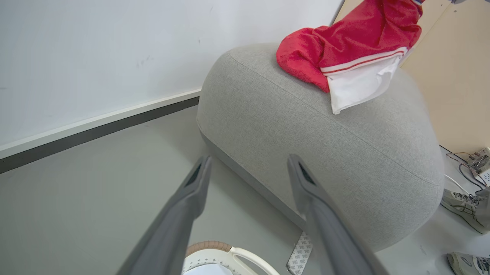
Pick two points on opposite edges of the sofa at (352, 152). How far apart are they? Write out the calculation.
Real size ≈ 54.0 cm
Opposite edges: (197, 120), (444, 171)
Size in pixels = sqrt((444 - 197)^2 + (171 - 120)^2) = 252 px
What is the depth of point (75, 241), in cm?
34.8
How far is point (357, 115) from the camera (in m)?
0.34
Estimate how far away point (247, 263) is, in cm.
30.6
